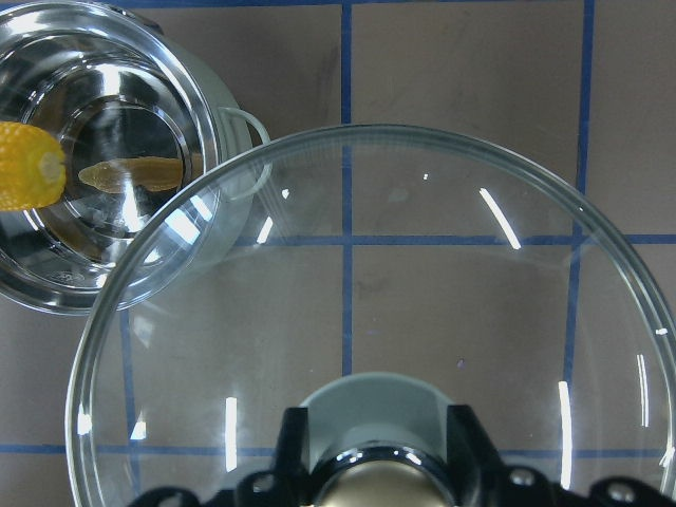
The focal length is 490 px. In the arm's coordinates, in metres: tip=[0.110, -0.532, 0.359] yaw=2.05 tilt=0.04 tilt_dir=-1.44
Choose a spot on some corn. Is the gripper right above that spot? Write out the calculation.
Corn: at (32, 155)
Going straight down, the gripper lands at: (377, 433)
Offset right in the picture ≈ -0.222 m
Offset up in the picture ≈ 0.112 m
Picture right, in the arm's axes = (cos(yaw), sin(yaw)) = (cos(2.05), sin(2.05)) = (-0.461, 0.887)
Picture up, in the arm's axes = (-sin(yaw), cos(yaw)) = (-0.887, -0.461)
Move = offset right · picture right + offset up · picture up = -0.222 · (-0.461, 0.887) + 0.112 · (-0.887, -0.461) = (0.003, -0.249) m
Target = tip + move = (0.110, -0.532) + (0.003, -0.249) = (0.113, -0.781) m
Distance to move = √(0.003² + (-0.249)²) = 0.249 m
Lined up (within 0.02 m)? 0.249 ≥ 0.02, so no
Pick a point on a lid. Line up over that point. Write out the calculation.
Lid: at (420, 254)
Going straight down, the gripper lands at: (377, 433)
Offset right in the picture ≈ 0.058 m
Offset up in the picture ≈ 0.029 m
Picture right, in the arm's axes = (cos(yaw), sin(yaw)) = (cos(2.05), sin(2.05)) = (-0.461, 0.887)
Picture up, in the arm's axes = (-sin(yaw), cos(yaw)) = (-0.887, -0.461)
Move = offset right · picture right + offset up · picture up = 0.058 · (-0.461, 0.887) + 0.029 · (-0.887, -0.461) = (-0.052, 0.038) m
Target = tip + move = (0.110, -0.532) + (-0.052, 0.038) = (0.058, -0.494) m
Distance to move = √((-0.052)² + 0.038²) = 0.064 m
Lined up to begin with (within 0.02 m)? 0.064 ≥ 0.02, so no
